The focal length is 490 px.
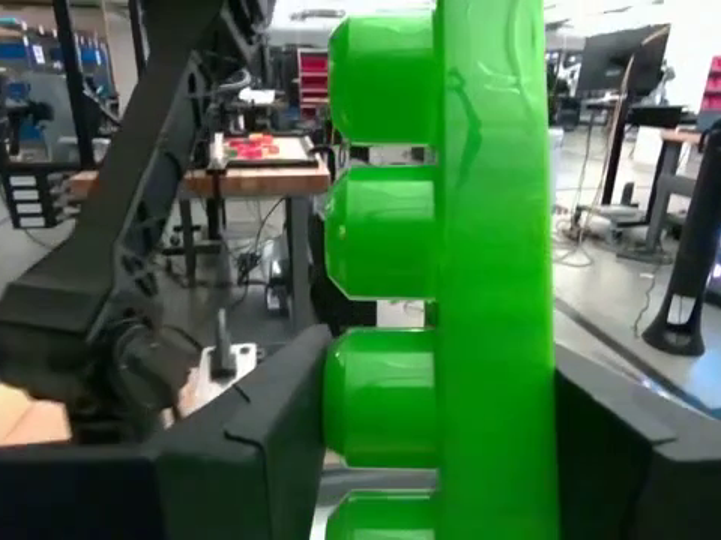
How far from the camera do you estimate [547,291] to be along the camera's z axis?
8.0 cm

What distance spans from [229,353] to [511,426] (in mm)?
400

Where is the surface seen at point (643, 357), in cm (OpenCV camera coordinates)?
(117.3, 36.4, 201.1)

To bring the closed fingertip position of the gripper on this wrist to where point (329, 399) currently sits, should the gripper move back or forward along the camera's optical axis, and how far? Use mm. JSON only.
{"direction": "back", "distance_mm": 22}

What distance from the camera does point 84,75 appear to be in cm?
153.0

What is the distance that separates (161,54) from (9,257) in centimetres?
335.8

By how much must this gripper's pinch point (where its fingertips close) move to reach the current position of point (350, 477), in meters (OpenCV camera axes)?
(-0.018, 0.126, 0.231)

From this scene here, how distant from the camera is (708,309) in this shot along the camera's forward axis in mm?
2430

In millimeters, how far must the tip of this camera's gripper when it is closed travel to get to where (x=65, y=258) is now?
246

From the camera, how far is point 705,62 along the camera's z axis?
359.8 cm

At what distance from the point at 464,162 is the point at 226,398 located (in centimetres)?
5.3

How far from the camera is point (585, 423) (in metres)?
0.072

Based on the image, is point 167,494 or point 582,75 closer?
point 167,494

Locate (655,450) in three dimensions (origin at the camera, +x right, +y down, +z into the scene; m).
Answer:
(0.035, 0.021, 0.057)

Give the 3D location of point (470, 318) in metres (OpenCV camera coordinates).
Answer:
(0.018, 0.008, 0.079)

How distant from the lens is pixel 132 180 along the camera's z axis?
295 mm

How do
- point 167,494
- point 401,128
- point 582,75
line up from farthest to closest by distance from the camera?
point 582,75
point 401,128
point 167,494

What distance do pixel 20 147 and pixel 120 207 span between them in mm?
1649

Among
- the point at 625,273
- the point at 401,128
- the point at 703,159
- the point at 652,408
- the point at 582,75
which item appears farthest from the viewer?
the point at 582,75

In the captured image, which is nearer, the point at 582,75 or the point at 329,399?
the point at 329,399

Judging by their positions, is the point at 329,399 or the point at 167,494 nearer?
the point at 167,494

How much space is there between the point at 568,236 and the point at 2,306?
3712 mm

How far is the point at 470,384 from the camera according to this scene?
7.9 cm

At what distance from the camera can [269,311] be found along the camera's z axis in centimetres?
220.6

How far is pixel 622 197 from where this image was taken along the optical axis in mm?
3700

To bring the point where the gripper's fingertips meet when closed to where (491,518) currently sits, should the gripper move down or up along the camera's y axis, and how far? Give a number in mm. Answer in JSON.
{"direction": "down", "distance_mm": 21}

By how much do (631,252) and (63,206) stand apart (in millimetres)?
3211
